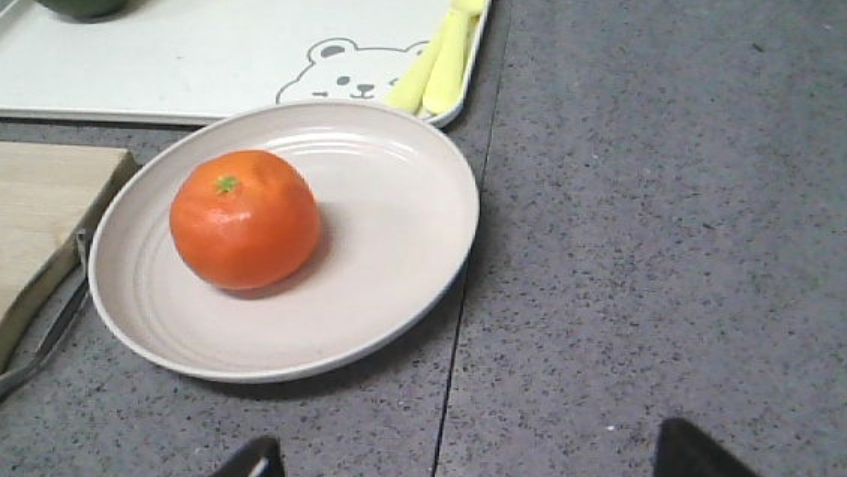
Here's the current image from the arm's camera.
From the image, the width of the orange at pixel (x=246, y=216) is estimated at 2.7 inches.
